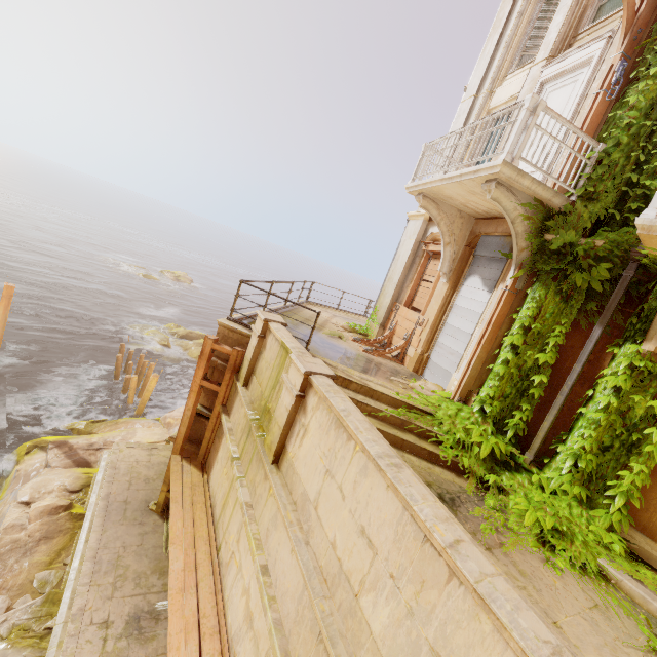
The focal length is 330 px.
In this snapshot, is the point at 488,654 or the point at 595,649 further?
the point at 595,649

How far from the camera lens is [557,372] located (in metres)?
6.33

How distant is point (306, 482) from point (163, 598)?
16.7 feet

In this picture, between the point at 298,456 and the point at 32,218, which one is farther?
the point at 32,218

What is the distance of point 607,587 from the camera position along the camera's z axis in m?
4.31

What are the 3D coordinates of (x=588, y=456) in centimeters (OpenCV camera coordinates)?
(423, 208, 534)

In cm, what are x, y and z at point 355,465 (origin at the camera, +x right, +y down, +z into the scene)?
(28, 139, 333)

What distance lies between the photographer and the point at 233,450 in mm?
6098

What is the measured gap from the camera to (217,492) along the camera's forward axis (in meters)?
6.65

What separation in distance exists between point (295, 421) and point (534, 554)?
368 centimetres

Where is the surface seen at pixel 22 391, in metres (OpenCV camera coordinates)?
(-14.95, 3.08, 16.03)

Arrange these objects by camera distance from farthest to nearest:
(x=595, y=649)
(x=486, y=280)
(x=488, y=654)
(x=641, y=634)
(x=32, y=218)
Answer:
(x=32, y=218) → (x=486, y=280) → (x=641, y=634) → (x=595, y=649) → (x=488, y=654)

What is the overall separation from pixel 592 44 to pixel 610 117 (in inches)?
89.6

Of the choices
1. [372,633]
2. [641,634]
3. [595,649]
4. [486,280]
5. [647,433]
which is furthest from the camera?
[486,280]

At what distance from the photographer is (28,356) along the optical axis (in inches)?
744

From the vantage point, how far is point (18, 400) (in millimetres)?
15375

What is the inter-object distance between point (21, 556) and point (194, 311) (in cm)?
3364

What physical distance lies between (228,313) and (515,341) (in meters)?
41.1

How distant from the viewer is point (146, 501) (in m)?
8.34

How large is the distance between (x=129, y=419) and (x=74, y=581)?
9.24m

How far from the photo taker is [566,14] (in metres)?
7.90

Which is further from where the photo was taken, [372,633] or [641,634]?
[641,634]

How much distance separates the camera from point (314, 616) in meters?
3.18
